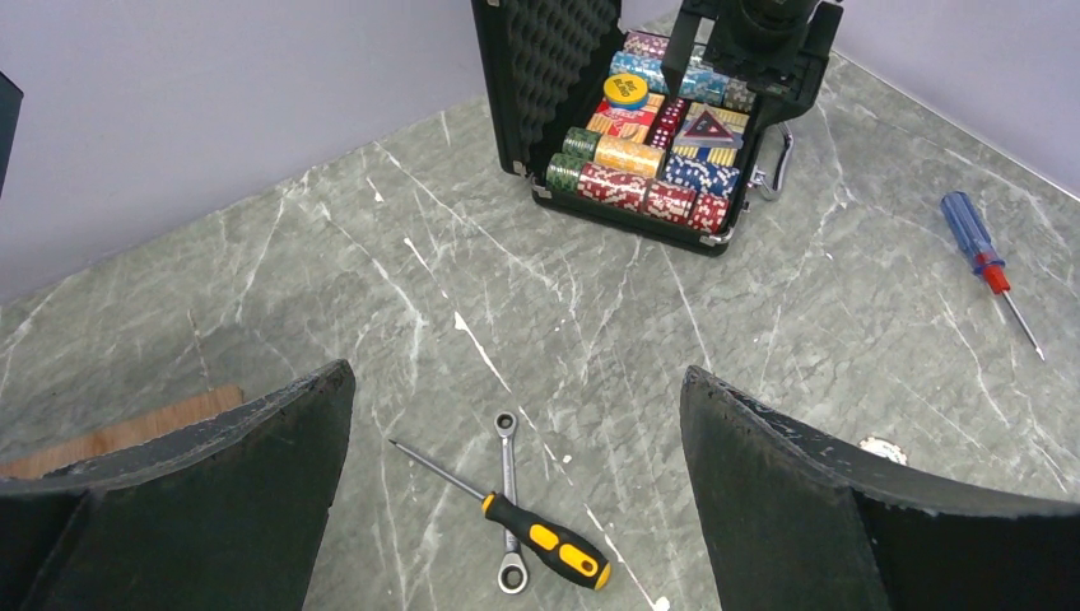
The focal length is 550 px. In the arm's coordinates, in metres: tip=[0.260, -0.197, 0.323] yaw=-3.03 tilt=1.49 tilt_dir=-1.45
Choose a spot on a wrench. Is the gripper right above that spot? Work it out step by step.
Wrench: pixel (511, 569)
Spot straight below the gripper: (544, 571)
Gap right in the image ≈ -0.025 m
Gap up in the image ≈ 0.001 m
Image right, in the arm's axes = (cos(yaw), sin(yaw)) = (cos(-3.03), sin(-3.03)) = (-0.994, -0.111)
Image up, in the arm's axes = (-sin(yaw), cos(yaw)) = (0.111, -0.994)
Move = gap right × image right + gap up × image up = -0.025 × (-0.994, -0.111) + 0.001 × (0.111, -0.994) = (0.025, 0.002) m
New position = tip + move = (0.260, -0.197) + (0.025, 0.002) = (0.285, -0.195) m
Distance to move = √(0.025² + 0.002²) = 0.025 m
Lined up (within 0.02 m)? 0.025 ≥ 0.02, so no
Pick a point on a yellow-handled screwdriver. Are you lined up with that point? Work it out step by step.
Yellow-handled screwdriver: pixel (561, 546)
Spot straight below the gripper: (544, 571)
Gap right in the image ≈ 0.011 m
Gap up in the image ≈ 0.012 m
Image right, in the arm's axes = (cos(yaw), sin(yaw)) = (cos(-3.03), sin(-3.03)) = (-0.994, -0.111)
Image up, in the arm's axes = (-sin(yaw), cos(yaw)) = (0.111, -0.994)
Move = gap right × image right + gap up × image up = 0.011 × (-0.994, -0.111) + 0.012 × (0.111, -0.994) = (-0.010, -0.013) m
New position = tip + move = (0.260, -0.197) + (-0.010, -0.013) = (0.250, -0.210) m
Distance to move = √((-0.010)² + (-0.013)²) = 0.016 m
Lined up (within 0.02 m)? 0.016 < 0.02, so yes
